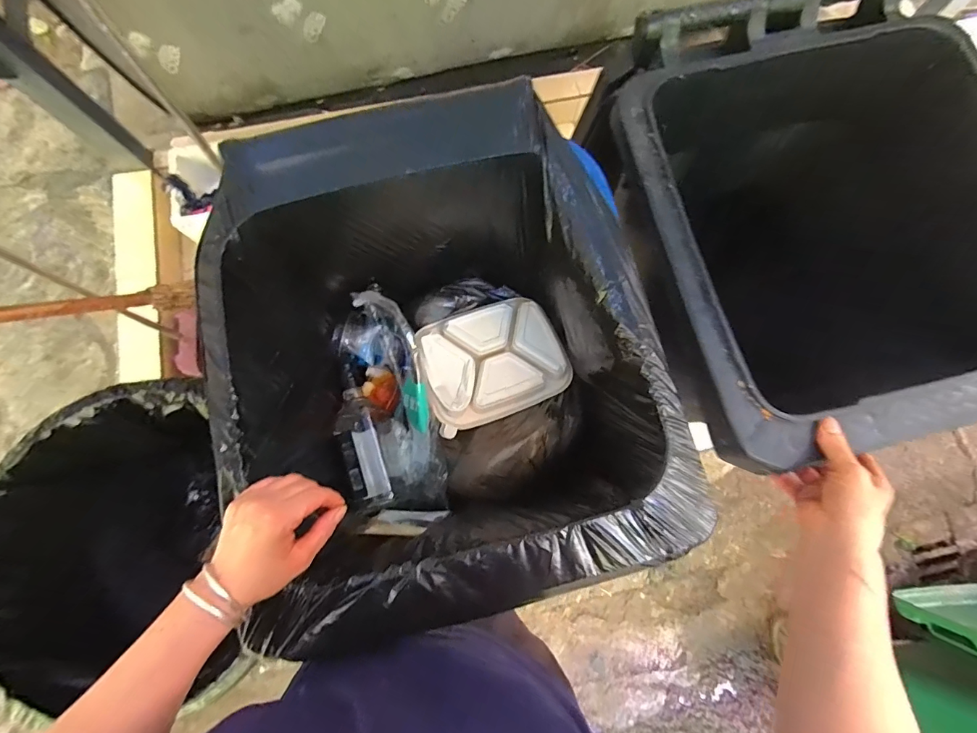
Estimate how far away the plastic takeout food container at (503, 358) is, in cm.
67.4
